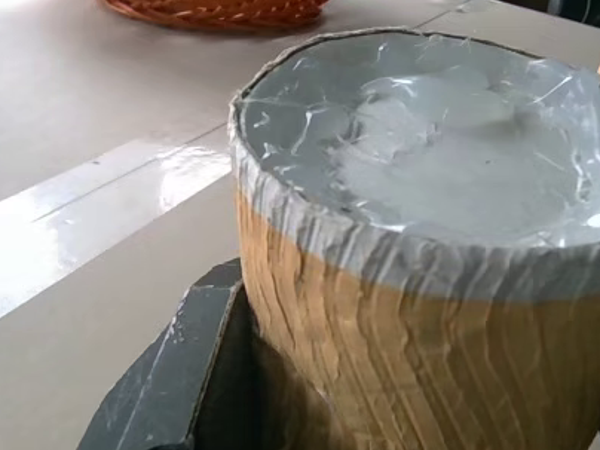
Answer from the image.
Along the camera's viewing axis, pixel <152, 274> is twenty-two centimetres out.
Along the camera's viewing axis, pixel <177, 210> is twenty-six centimetres out.
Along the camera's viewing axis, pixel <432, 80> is nine centimetres out.
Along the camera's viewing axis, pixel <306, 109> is eight centimetres out.
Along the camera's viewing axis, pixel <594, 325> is six centimetres out.
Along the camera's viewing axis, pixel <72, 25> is forty-three centimetres out.
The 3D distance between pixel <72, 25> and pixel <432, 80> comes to forty centimetres.
